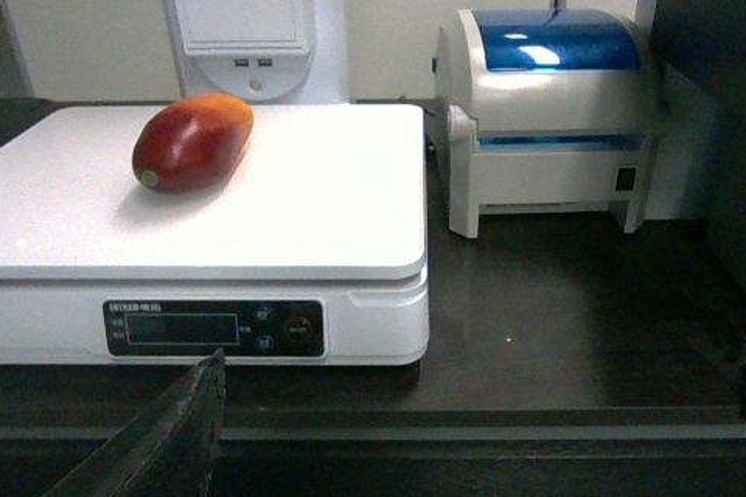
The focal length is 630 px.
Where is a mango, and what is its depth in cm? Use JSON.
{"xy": [191, 145], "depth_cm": 41.1}
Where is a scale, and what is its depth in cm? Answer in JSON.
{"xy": [81, 288], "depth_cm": 36.8}
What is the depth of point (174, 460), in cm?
8.1
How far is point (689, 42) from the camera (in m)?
0.440
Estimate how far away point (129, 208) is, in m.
0.422
